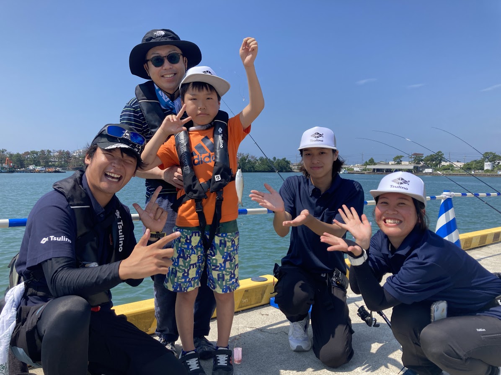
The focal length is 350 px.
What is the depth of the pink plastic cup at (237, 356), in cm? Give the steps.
Edges: (237, 347), (237, 364)
Actual span: about 13.8 cm
Span in the image = 364 - 347 = 17 px
Distance from the camera = focal length * actual span / span in the image = 350 * 13.8 / 17 = 284.1 cm
